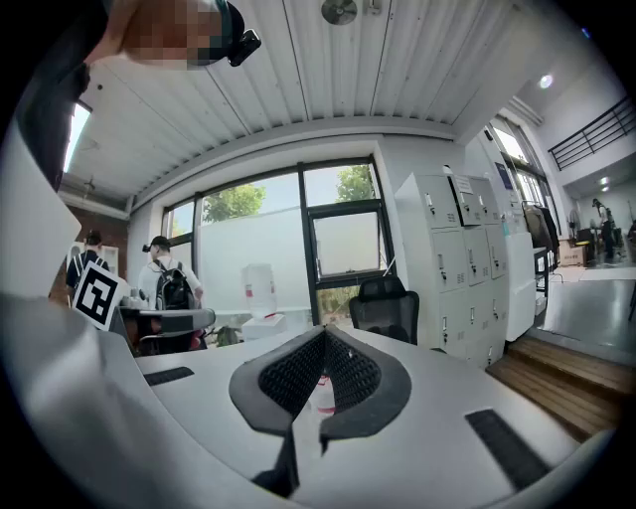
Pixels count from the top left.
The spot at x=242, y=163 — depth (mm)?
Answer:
1542 mm
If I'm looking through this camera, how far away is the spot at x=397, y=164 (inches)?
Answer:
53.8 in
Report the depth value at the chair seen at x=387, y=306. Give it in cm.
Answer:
101.2 cm
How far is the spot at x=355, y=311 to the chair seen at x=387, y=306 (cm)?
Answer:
24.0 cm
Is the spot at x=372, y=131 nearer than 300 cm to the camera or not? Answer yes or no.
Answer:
Yes
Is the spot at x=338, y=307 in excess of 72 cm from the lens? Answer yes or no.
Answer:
Yes
